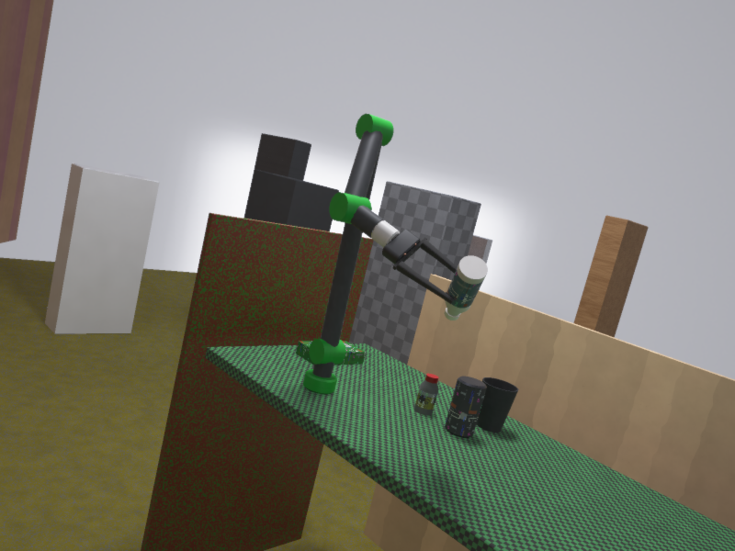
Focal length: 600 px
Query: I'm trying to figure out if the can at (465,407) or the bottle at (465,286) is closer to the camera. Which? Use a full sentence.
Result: Comparing how far the can at (465,407) and the bottle at (465,286) are from the camera, the nearer is the bottle.
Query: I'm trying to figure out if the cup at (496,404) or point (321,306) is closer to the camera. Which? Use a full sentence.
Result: Comparing how far the cup at (496,404) and point (321,306) are from the camera, the nearer is the cup at (496,404).
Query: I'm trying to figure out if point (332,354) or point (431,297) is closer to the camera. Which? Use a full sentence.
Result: Comparing how far point (332,354) and point (431,297) are from the camera, the nearer is point (332,354).
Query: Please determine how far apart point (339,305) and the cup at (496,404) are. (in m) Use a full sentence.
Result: Going straight from point (339,305) to the cup at (496,404) covers 0.4 m.
